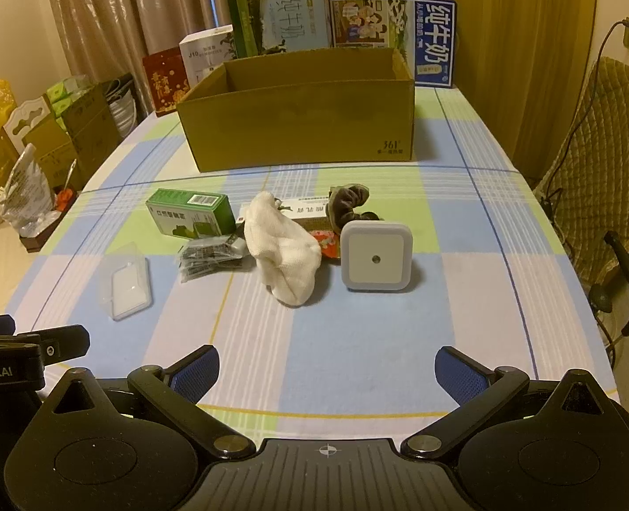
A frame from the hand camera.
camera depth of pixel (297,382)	262 mm
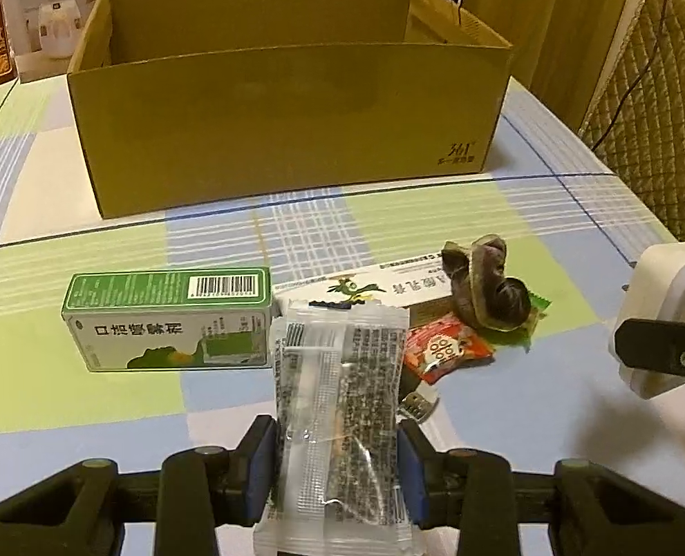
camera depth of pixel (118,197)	370 mm
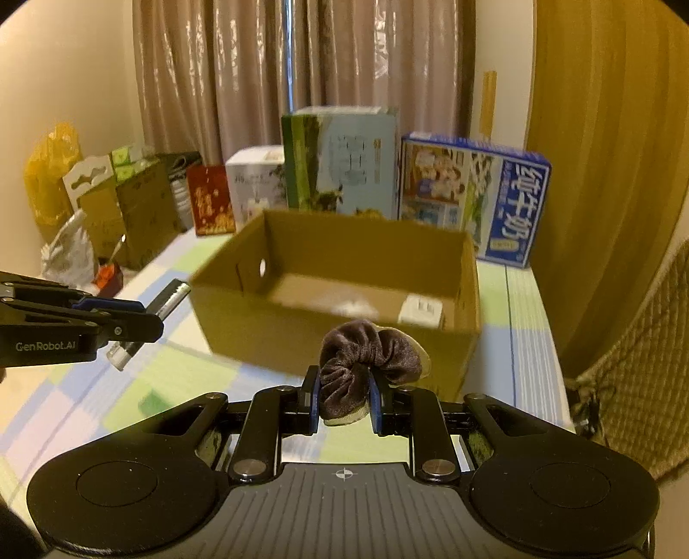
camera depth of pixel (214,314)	375 mm
